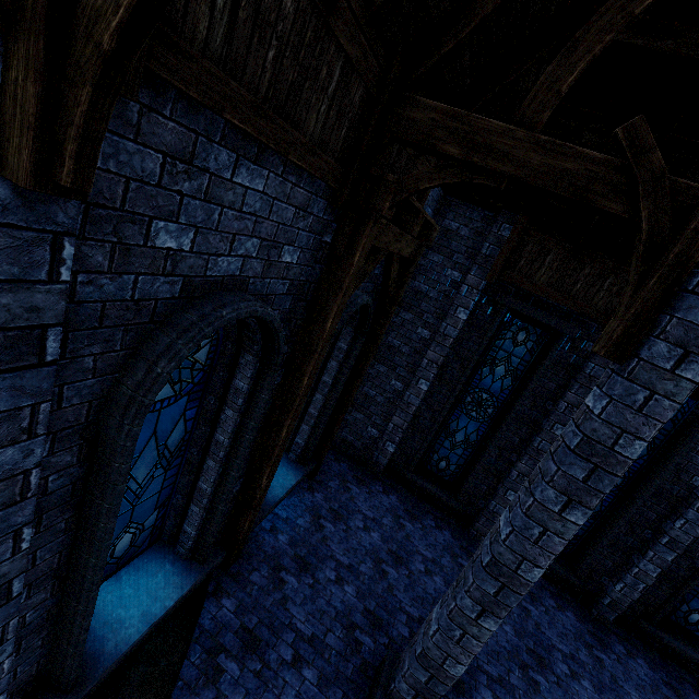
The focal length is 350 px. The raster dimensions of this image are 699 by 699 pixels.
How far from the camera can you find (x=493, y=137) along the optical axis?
10.8 feet

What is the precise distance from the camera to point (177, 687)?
13.8 feet

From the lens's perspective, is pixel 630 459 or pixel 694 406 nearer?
pixel 630 459

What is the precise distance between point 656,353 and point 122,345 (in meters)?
4.13

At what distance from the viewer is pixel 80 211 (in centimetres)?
173

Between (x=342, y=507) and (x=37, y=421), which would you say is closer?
(x=37, y=421)

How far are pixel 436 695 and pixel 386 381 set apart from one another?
583 cm

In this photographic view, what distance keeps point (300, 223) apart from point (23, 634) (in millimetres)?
4227

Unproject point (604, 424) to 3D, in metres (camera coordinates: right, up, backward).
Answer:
(2.30, -0.67, -3.15)

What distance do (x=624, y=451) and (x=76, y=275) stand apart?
4.31 metres

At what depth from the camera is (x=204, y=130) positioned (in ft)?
6.88

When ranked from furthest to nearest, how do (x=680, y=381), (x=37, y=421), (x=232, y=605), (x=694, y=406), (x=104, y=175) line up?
(x=694, y=406) > (x=232, y=605) > (x=680, y=381) > (x=37, y=421) > (x=104, y=175)

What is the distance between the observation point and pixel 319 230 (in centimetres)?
385

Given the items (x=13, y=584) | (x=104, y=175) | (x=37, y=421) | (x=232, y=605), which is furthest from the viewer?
(x=232, y=605)

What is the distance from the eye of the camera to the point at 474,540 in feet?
28.6

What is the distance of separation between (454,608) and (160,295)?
4464mm

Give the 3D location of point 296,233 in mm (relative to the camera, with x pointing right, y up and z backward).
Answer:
(-527, 1157, -3477)

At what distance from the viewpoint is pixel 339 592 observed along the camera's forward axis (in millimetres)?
6102

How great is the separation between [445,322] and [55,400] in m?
7.32

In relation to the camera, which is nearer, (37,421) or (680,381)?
(37,421)

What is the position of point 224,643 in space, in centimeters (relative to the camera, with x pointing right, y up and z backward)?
(-171, -403, -479)

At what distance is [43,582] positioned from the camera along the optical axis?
109 inches

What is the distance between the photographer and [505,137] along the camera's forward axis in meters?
3.25
